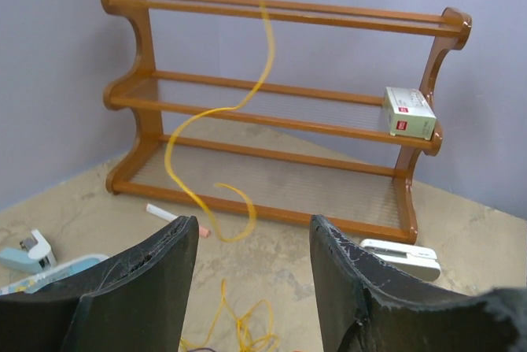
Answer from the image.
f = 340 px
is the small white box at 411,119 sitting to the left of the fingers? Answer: No.
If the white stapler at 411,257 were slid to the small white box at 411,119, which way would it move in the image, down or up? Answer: up
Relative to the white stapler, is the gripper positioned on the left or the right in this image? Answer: left
